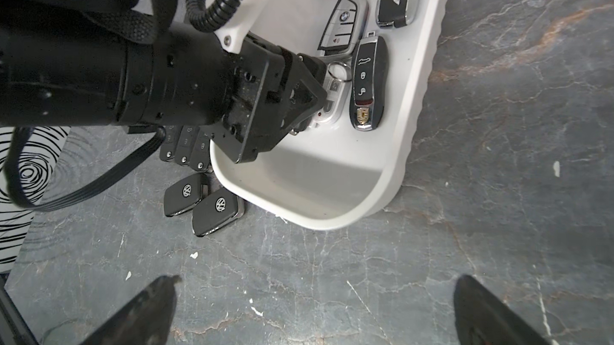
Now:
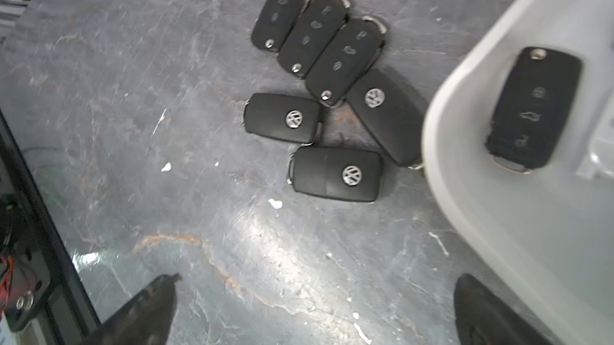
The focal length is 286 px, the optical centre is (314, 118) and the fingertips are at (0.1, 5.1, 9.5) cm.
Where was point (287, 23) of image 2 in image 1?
[175, 137]
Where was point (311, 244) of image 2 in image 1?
[218, 269]
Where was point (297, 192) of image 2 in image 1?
[202, 238]
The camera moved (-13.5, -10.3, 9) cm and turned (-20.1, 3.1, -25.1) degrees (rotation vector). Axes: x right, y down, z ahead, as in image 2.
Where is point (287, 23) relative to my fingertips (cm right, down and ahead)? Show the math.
In image 1: (175, 137)
Lens distortion: small
Without the rotation = (175, 137) rotated by (20.1, -3.1, 25.1) degrees = (173, -36)
Parallax in x = 173 - 287 = -114 px
Pixels from centre = 173 - 314 = -141 px
Depth = (focal length * move right - pixels from centre * move ahead) / parallax = (286 * (-13.5) - (-141) * 9) / (-114) = (-3861 - (-1269)) / (-114) = -2592 / (-114) = 22.7 cm
Right of the camera ~ -2.2 cm
Down from the camera ~ -7.0 cm
From the fingertips = (right, down, depth) - fingertips = (-2.2, -7.0, 22.7) - (0.1, 5.1, 9.5) = (-2.3, -12.1, 13.2) cm
Between the fingers? no
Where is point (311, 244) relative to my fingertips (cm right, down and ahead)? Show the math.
In image 1: (218, 269)
Lens distortion: small
Without the rotation = (218, 269) rotated by (20.1, -3.1, 25.1) degrees = (179, 109)
Parallax in y = 109 - 244 = -135 px
Pixels from centre = 109 - 118 = -9 px
Depth = (focal length * move down - pixels from centre * move ahead) / parallax = (286 * (-10.3) - (-9) * 9) / (-135) = (-2945.8 - (-81)) / (-135) = -2864.8 / (-135) = 21.2 cm
Right of the camera ~ -0.2 cm
Down from the camera ~ 8.7 cm
From the fingertips = (right, down, depth) - fingertips = (-0.2, 8.7, 21.2) - (0.1, 5.1, 9.5) = (-0.3, 3.6, 11.7) cm
Between the fingers? no
